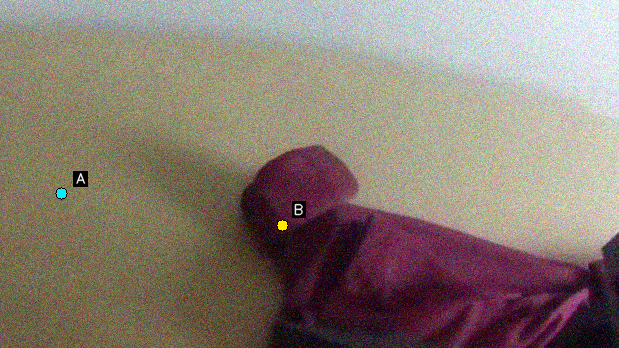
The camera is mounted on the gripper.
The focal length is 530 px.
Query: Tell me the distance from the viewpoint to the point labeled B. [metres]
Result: Roughly 0.347 m.
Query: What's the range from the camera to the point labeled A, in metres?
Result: Roughly 0.334 m.
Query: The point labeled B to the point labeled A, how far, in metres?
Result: Roughly 0.155 m.
